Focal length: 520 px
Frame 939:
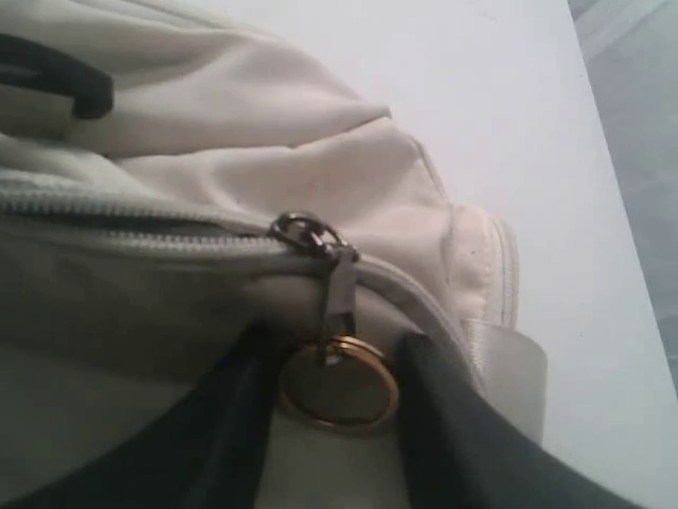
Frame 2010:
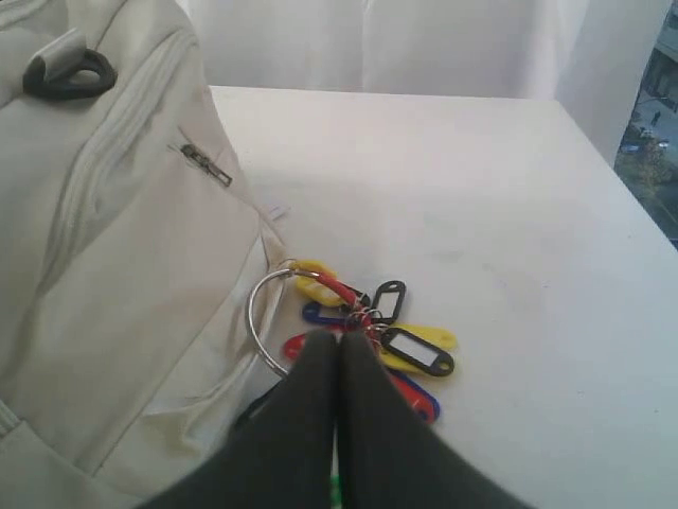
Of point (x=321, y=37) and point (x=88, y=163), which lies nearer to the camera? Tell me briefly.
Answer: Should be point (x=88, y=163).
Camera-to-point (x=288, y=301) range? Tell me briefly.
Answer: About 375 mm from the camera.
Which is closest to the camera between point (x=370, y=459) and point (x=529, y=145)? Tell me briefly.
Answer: Pretty sure it's point (x=370, y=459).
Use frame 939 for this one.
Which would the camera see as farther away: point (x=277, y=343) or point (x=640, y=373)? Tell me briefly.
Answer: Looks like point (x=640, y=373).
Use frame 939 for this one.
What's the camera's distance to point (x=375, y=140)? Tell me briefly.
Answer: The depth is 153 mm.
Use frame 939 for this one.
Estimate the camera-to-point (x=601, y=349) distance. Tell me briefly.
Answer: Around 364 mm.
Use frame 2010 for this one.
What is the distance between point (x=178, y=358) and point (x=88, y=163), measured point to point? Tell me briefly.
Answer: About 131 mm.
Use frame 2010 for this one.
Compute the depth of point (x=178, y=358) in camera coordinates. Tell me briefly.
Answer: Approximately 288 mm.
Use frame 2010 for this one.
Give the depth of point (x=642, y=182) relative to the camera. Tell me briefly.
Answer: Somewhere near 2021 mm.
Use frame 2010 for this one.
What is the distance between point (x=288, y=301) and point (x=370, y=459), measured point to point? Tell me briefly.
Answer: Somewhere around 308 mm.
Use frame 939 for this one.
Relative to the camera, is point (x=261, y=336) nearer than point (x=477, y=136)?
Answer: Yes.
